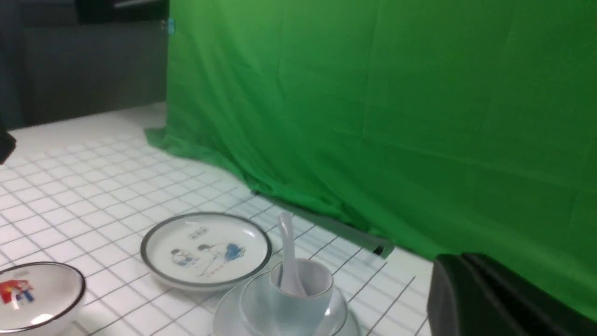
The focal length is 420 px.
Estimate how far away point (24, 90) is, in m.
1.496
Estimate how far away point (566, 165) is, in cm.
56.4
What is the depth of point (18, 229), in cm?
64.1
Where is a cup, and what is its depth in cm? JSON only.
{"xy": [297, 311], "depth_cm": 46.8}
